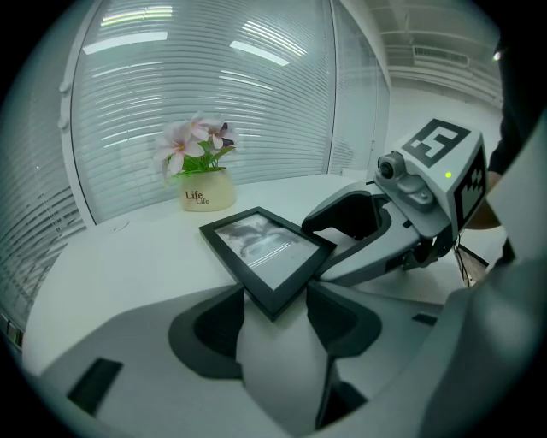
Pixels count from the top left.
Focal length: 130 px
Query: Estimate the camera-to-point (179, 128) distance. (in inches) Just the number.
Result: 5.4
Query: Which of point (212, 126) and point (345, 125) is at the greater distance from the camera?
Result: point (345, 125)
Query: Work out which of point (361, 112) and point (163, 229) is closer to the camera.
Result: point (163, 229)
